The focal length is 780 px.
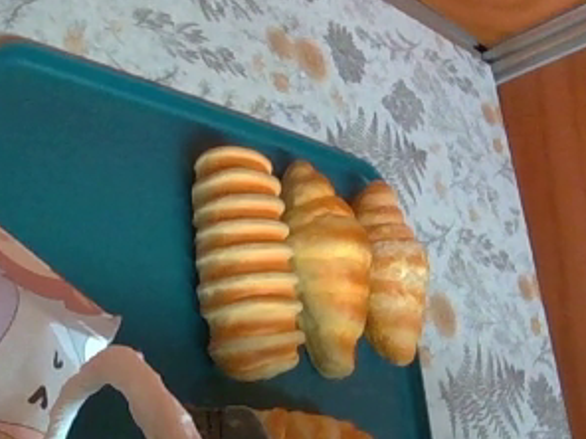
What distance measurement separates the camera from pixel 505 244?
2.753ft

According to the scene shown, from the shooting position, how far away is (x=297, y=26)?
0.666m

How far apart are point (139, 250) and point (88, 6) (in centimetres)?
16.5

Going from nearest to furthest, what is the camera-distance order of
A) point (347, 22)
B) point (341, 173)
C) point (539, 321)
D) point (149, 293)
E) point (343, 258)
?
point (149, 293), point (343, 258), point (341, 173), point (347, 22), point (539, 321)

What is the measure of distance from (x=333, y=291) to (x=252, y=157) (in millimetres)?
105

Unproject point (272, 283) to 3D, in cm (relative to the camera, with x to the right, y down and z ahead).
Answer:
(-1.4, 3.9, 47.4)

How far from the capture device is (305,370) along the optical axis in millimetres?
537

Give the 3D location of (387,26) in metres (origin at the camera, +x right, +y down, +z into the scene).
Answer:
(0.093, -0.195, 0.789)

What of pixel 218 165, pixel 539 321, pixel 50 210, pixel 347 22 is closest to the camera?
pixel 50 210

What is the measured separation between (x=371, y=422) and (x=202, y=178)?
0.224 meters

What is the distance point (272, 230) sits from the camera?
48.9 cm

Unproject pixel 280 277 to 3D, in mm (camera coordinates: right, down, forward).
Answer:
(-9, 35, 479)

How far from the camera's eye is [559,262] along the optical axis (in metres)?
0.909

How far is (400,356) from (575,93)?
502 millimetres

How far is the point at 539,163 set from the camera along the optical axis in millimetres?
953

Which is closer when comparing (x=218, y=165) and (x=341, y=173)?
(x=218, y=165)

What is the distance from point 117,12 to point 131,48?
1.04 inches

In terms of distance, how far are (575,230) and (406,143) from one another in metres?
0.273

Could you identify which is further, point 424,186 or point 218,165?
point 424,186

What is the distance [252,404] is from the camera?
490 millimetres

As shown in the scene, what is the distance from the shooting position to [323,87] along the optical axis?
0.667 meters

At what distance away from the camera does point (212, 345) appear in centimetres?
46.2

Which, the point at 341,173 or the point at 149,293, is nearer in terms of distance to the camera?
the point at 149,293
